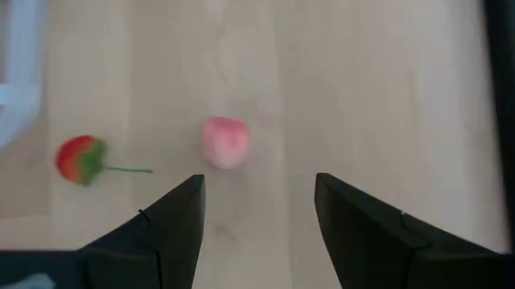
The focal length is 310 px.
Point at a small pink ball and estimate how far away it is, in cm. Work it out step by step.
Pixel: (225, 130)
Edges: (226, 118), (226, 168)
Size in the image = 168 − 118 = 50 px
True size ≈ 2.8 cm
Depth = focal length × true size / size in the image = 310 × 2.8 / 50 = 17.4 cm
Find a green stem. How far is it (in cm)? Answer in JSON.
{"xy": [110, 168], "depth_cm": 18.3}
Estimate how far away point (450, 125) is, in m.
0.215
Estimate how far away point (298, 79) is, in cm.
20.4
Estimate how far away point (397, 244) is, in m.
0.061
